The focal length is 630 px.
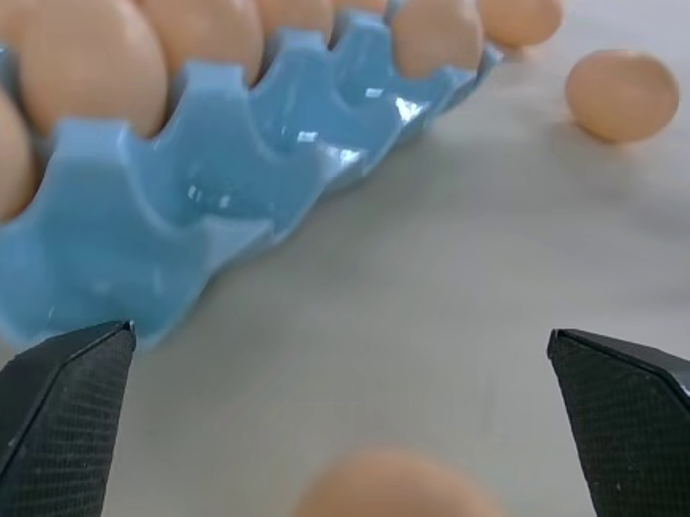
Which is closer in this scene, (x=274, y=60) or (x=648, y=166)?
(x=274, y=60)

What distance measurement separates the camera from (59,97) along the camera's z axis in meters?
0.154

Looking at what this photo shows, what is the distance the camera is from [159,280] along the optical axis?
139 mm

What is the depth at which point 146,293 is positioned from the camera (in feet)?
0.457

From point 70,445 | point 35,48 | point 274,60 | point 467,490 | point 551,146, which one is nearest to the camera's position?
point 70,445

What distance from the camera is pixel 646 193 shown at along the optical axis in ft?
0.863

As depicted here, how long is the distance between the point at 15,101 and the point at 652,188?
23.8cm

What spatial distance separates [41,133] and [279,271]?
73 mm

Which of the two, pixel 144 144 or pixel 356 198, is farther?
pixel 356 198

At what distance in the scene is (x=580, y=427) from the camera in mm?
97

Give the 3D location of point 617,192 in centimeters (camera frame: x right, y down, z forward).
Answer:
(10.8, -2.6, 25.8)

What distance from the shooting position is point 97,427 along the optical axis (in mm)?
81

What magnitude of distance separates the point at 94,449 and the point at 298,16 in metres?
0.175

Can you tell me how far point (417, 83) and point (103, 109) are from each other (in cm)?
12.2

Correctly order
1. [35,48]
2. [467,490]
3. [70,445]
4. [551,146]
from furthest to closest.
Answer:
[551,146], [35,48], [467,490], [70,445]

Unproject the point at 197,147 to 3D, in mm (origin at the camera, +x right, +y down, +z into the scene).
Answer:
(-41, -30, 171)

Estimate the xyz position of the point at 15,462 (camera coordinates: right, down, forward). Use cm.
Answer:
(-3.2, 2.0, 5.7)

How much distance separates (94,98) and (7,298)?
5.6 centimetres

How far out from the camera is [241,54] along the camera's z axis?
0.629ft

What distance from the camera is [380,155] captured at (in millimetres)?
194

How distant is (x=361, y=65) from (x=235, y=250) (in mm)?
123

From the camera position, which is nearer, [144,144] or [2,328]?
[2,328]

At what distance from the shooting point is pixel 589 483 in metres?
0.094
